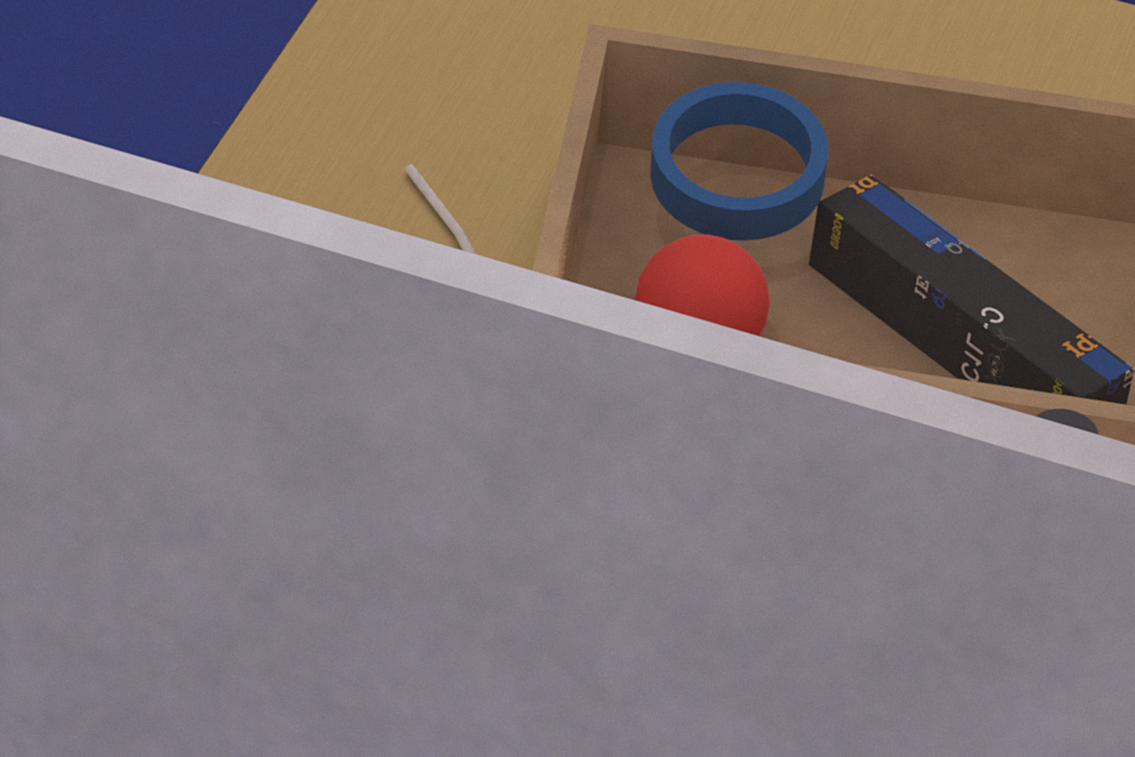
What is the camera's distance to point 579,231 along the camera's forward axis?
2272 millimetres

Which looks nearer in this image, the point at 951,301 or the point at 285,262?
the point at 285,262

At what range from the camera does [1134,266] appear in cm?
228.8

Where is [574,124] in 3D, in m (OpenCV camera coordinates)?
(0.004, -0.135, 2.225)

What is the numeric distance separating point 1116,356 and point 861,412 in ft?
2.38

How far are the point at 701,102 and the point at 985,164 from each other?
0.17m

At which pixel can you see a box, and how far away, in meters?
[955, 300], 2.183 meters

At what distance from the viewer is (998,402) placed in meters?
2.09

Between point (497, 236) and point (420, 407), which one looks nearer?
point (420, 407)

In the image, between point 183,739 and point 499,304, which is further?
point 183,739

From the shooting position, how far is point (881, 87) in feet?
7.47

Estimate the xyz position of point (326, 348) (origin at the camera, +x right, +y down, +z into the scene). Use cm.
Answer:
(-8.8, -1.1, 152.6)

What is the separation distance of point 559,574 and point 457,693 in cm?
8.6

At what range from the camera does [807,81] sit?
2283 millimetres

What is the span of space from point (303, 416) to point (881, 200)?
0.75 m

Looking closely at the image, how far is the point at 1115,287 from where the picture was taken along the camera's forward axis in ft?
7.46

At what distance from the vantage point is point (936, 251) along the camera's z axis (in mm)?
2212

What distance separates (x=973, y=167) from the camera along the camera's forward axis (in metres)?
2.31
